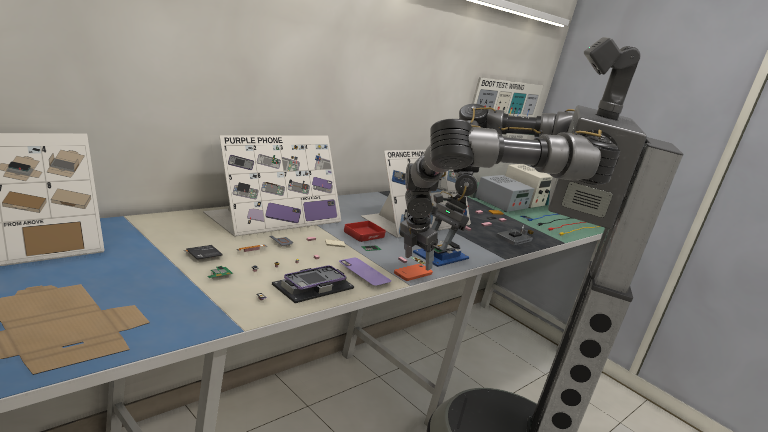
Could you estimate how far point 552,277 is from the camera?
3.204 meters

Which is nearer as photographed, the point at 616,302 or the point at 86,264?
the point at 86,264

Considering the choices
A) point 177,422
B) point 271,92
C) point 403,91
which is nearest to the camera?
point 271,92

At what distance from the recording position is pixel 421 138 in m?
2.521

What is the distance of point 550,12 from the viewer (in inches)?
111.36

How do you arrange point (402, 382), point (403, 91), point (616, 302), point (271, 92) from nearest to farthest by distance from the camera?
point (616, 302)
point (271, 92)
point (403, 91)
point (402, 382)

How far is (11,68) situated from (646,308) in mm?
2755

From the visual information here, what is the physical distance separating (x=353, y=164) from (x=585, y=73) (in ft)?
4.689

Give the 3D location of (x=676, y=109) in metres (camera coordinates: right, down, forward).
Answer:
(1.349, -0.491, 2.679)

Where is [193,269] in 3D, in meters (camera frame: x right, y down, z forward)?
(-0.487, 0.137, 1.486)

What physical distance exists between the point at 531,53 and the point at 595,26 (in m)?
0.367

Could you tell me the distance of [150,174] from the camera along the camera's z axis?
1713mm

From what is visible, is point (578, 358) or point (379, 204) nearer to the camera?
point (578, 358)

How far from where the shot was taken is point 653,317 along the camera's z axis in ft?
9.301

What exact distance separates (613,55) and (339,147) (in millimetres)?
1027

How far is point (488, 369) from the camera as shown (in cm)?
283.3

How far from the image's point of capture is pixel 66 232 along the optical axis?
1.409m

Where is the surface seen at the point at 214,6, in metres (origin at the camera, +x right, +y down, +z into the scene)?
(-0.481, -0.594, 1.647)

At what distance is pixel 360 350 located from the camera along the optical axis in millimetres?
2745

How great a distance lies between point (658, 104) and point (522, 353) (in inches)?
55.25

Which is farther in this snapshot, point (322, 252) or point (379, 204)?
point (379, 204)

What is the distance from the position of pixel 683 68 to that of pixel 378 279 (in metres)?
1.903

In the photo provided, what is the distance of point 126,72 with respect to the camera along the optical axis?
1.551m
